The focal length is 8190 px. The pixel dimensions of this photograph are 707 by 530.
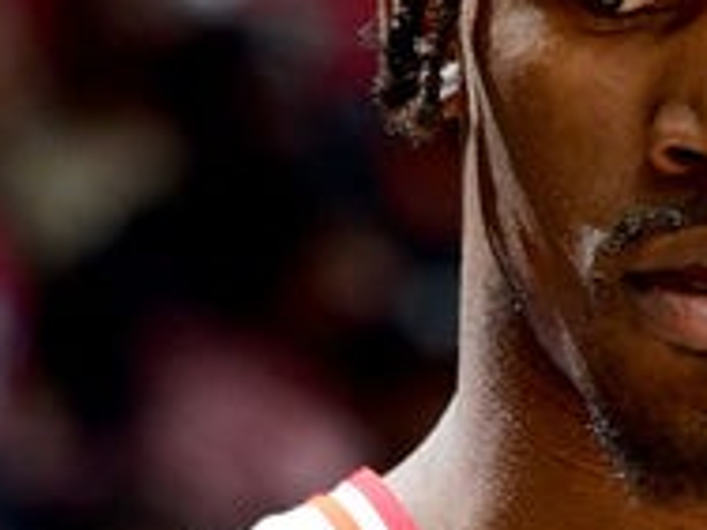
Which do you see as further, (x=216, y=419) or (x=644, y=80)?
(x=216, y=419)

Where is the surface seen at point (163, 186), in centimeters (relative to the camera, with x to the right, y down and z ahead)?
(-36, -15, 1548)

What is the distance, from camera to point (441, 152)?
632 inches

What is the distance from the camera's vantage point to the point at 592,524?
642 cm

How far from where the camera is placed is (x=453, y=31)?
256 inches

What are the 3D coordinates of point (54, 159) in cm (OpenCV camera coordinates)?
(-58, -20, 1595)

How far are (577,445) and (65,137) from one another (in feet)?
31.5

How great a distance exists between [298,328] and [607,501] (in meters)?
9.10

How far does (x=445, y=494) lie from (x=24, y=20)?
31.6 ft

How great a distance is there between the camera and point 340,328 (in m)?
15.4

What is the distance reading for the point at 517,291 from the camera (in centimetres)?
637

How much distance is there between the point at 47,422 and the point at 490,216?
28.1 ft

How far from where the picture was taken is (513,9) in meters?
6.22

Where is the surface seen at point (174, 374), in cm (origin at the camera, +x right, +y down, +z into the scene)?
(-33, 20, 1508)

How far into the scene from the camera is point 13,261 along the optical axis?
15612mm

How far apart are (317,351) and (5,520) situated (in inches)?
48.1

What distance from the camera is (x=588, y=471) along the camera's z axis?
641 centimetres

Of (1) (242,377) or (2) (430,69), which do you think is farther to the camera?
(1) (242,377)

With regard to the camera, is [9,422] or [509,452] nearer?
[509,452]

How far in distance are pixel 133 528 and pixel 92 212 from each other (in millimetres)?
1764

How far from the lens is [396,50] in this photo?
6.60 m
